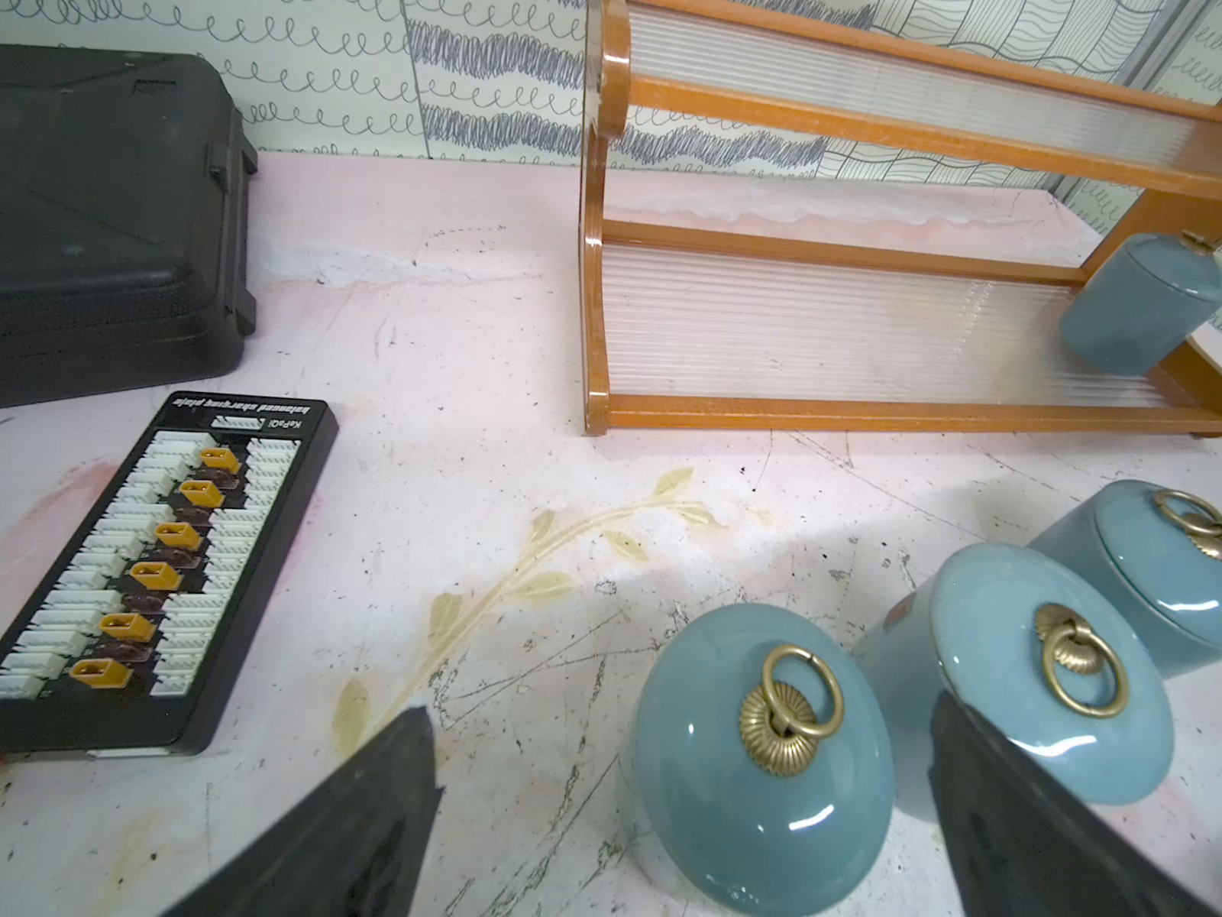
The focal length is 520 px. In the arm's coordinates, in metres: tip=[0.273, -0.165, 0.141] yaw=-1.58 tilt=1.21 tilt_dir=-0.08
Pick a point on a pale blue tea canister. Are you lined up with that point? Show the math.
Pale blue tea canister: at (754, 762)
Going straight down, the gripper lands at: (649, 797)
Gap right in the image: about 0.025 m
Gap up in the image: about 0.006 m
Image right, in the arm's axes = (cos(yaw), sin(yaw)) = (cos(-1.58), sin(-1.58)) = (-0.009, -1.000)
Image up, in the arm's axes = (-sin(yaw), cos(yaw)) = (1.000, -0.009)
Move = gap right * image right + gap up * image up = 0.025 * (-0.009, -1.000) + 0.006 * (1.000, -0.009) = (0.006, -0.025) m
Goal = tip + move = (0.273, -0.165) + (0.006, -0.025) = (0.279, -0.190) m
Distance to move = sqrt(0.006^2 + (-0.025)^2) = 0.026 m
Lined up (within 0.02 m)? 0.026 >= 0.02, so no
